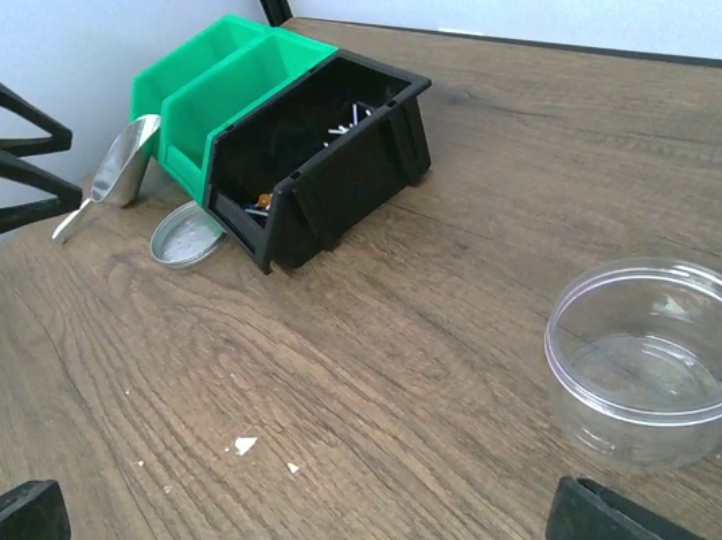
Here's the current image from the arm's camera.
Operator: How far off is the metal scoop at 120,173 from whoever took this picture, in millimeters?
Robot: 557 mm
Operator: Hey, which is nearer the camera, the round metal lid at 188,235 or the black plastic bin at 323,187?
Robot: The black plastic bin
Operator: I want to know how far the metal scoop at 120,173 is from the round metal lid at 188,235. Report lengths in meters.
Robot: 0.121 m
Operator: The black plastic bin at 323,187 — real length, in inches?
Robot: 7.5 in
